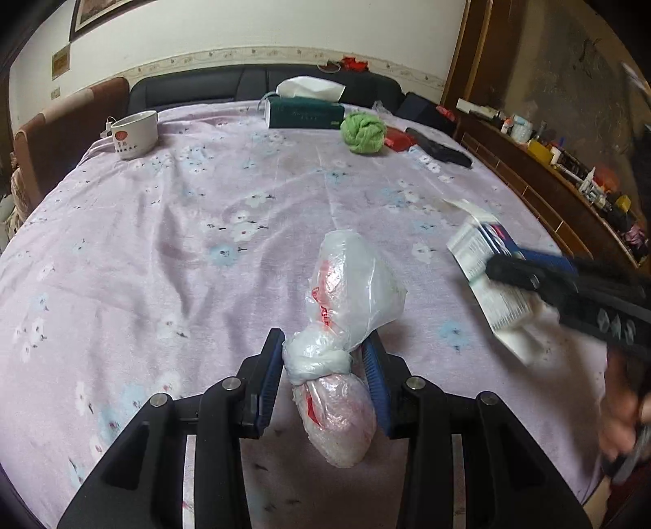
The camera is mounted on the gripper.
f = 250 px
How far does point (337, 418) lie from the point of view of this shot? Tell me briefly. Measured from the camera, point (337, 418) is 82 mm away.
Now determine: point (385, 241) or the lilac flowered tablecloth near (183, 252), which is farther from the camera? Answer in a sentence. Comparing how far point (385, 241) and the lilac flowered tablecloth near (183, 252) are from the camera, the farther is point (385, 241).
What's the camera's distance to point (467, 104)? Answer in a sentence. The estimated depth of point (467, 104) from the camera is 904 mm.
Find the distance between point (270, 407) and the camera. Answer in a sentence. Seen from the camera, point (270, 407) lies at a depth of 77 mm.
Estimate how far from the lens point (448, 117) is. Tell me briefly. Measured from the camera, point (448, 117) is 1051 mm away.
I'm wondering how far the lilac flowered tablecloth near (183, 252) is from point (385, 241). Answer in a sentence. Between point (385, 241) and the lilac flowered tablecloth near (183, 252), the distance is 172 mm.
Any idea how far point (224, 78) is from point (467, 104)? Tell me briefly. The straight-line distance between point (224, 78) and point (467, 104) is 1329 mm.
